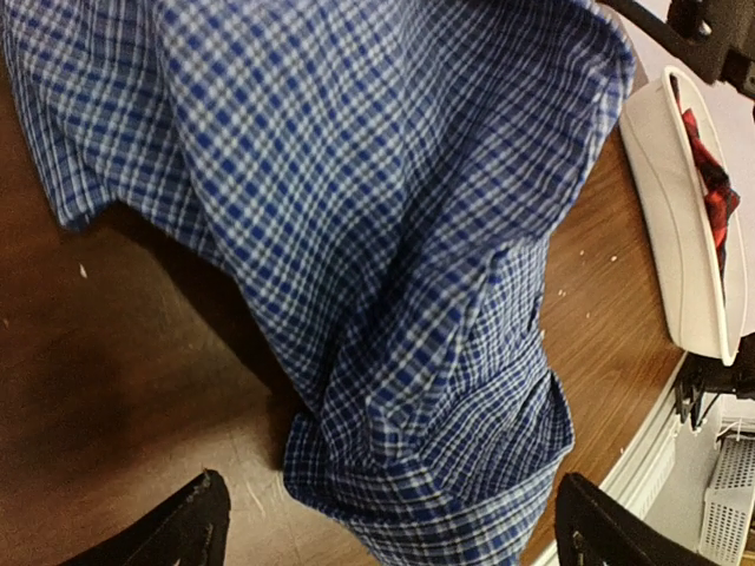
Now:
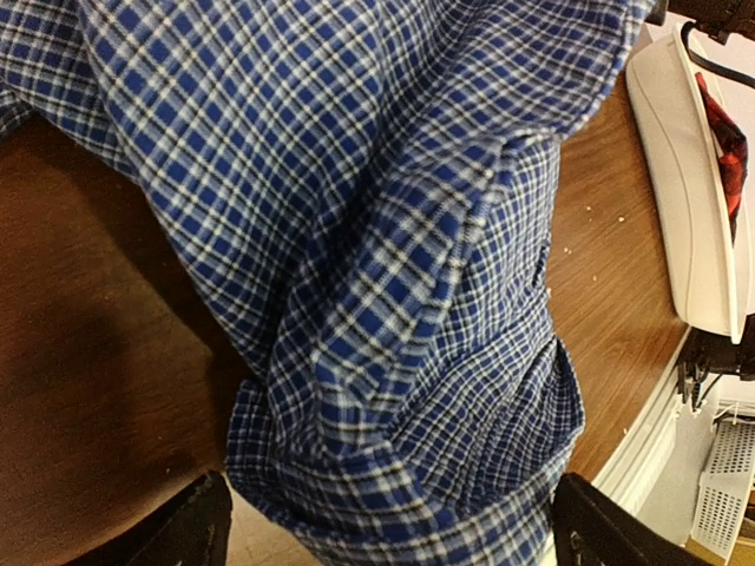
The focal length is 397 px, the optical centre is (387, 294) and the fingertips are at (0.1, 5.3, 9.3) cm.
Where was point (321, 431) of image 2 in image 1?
[371, 449]
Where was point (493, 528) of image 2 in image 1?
[489, 514]
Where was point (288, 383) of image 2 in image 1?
[338, 416]
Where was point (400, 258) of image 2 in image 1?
[424, 336]
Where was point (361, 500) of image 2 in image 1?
[399, 494]
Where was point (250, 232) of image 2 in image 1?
[312, 308]
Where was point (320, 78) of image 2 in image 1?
[360, 189]
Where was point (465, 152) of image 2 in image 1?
[466, 260]
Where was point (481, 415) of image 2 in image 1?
[485, 438]
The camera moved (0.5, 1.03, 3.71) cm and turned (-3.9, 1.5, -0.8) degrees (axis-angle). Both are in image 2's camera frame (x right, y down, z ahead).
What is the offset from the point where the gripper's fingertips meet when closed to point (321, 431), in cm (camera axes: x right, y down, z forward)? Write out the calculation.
In image 1: (371, 449)
Lens distortion: small
Corrected for the turn = (371, 449) rotated by (3.9, -1.5, 0.8) degrees = (359, 419)
Shift in x = 359 - 321 = 38 px
Pixels from centre = 359 - 387 = -28 px
Depth = (focal length * move right - pixels from centre * move ahead) / shift = (397 * 0.5 - (-28) * 3.71) / 38 = (198.5 - (-103.88)) / 38 = 302.38 / 38 = 8.0 cm
Right of the camera ~ -1.4 cm
Down from the camera ~ 2.9 cm
Offset = (right, down, depth) - fingertips = (-1.4, 2.9, 8.0) - (0.1, 5.3, 9.3) = (-1.5, -2.4, -1.3) cm
Would closing now pinch that exact spot? no
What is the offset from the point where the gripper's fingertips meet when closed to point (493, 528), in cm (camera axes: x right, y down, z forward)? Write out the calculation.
In image 1: (489, 514)
Lens distortion: too large to triangulate
Estimated depth ~ 8.2 cm
Right of the camera ~ 2.5 cm
Down from the camera ~ 5.6 cm
Offset = (right, down, depth) - fingertips = (2.5, 5.6, 8.2) - (0.1, 5.3, 9.3) = (2.4, 0.3, -1.1) cm
Would closing now pinch that exact spot? maybe
